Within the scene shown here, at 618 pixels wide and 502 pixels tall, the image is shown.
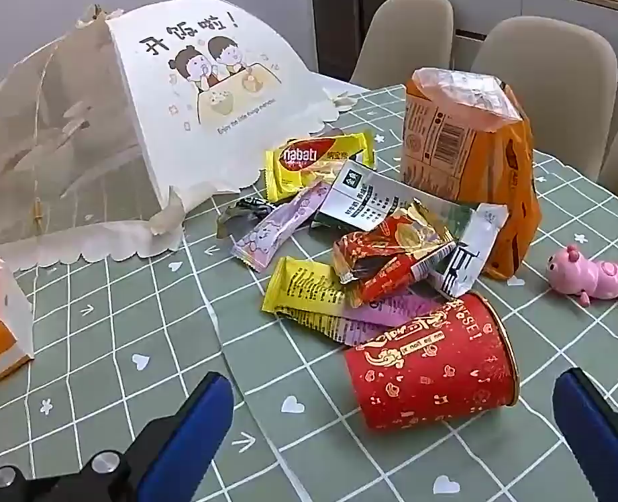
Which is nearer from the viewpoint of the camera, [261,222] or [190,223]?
[261,222]

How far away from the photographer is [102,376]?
0.291 metres

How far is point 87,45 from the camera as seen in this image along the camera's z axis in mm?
439

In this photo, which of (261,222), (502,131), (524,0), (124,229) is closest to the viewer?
(502,131)

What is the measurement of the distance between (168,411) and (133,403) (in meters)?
0.033

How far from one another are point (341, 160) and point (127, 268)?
0.828 ft

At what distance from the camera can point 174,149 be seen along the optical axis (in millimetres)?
430

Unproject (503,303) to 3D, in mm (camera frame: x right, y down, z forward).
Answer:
(147, 39, 287)

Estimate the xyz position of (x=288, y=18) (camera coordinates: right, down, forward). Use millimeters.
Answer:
(-158, -1193, 1897)

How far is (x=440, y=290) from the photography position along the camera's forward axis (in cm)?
29.4

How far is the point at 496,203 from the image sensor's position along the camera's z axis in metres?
0.289

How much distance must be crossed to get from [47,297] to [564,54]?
1089mm

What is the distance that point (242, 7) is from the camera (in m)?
1.764

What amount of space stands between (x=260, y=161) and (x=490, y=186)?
30.1 cm

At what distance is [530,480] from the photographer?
7.14 inches

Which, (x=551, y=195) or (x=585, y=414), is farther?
(x=551, y=195)

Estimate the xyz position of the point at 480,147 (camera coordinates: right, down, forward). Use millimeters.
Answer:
(124, -78, 279)

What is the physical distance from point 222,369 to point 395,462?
0.449 ft

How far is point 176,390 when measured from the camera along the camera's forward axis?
27.4 cm

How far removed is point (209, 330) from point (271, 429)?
102mm

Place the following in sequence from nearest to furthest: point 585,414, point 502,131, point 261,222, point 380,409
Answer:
point 585,414 → point 380,409 → point 502,131 → point 261,222

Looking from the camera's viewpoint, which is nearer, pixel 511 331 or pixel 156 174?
pixel 511 331

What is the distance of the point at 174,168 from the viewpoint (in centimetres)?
42.4
